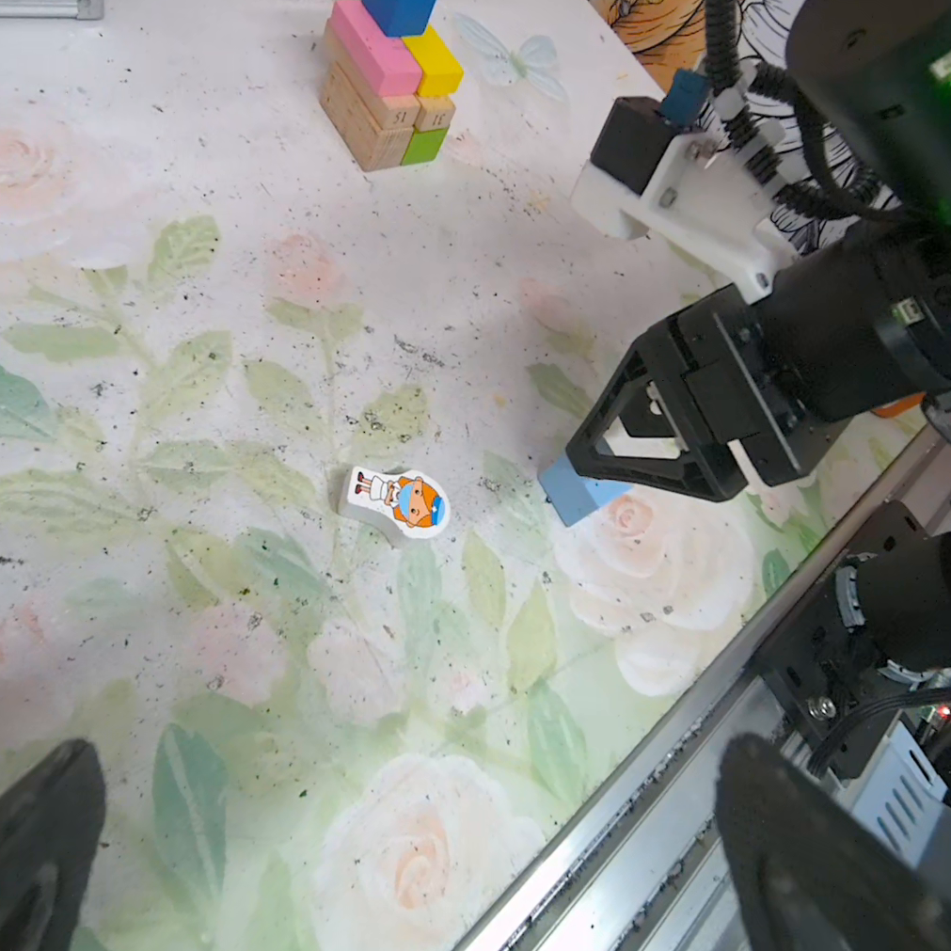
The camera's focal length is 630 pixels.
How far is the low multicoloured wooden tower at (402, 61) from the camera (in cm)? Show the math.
Actual size: about 8.0 cm
Edges: (329, 57), (459, 65)
Size in pixels = sqrt((459 - 329)^2 + (65 - 57)^2) = 130 px
Distance = focal length * actual size / size in pixels = 630 * 8.0 / 130 = 38.8 cm
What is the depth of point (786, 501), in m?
0.414
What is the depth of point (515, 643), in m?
0.298
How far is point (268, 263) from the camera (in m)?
0.344
